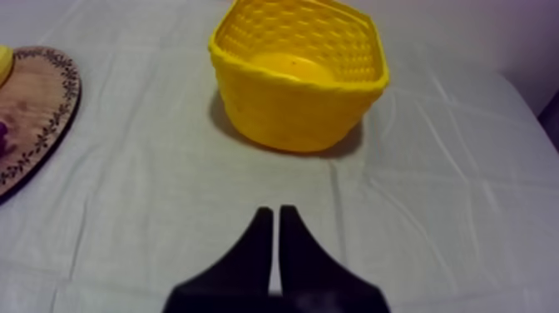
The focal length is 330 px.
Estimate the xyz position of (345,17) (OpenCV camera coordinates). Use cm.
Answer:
(7.9, -19.4, 41.5)

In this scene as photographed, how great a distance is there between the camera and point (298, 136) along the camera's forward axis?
0.324 meters

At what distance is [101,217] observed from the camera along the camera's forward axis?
0.254m

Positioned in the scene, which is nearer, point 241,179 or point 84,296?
point 84,296

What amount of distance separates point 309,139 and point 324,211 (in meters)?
0.074

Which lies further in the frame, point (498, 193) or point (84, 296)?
point (498, 193)

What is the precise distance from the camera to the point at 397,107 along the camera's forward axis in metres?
0.451

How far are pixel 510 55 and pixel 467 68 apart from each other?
0.550 ft

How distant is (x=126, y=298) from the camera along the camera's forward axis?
216mm

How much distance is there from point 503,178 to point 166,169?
0.456 metres

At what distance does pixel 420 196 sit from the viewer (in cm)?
35.1

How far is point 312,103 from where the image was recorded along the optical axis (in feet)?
0.930

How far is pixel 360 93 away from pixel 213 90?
7.75 inches

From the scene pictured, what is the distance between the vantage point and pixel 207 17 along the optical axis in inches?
20.20

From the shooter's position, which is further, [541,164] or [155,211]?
[541,164]

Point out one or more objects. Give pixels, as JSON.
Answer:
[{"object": "basket", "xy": [295, 75]}]

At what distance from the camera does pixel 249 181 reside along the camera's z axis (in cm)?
31.6

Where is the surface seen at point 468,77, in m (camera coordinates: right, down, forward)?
(0.379, -0.168, 0.591)
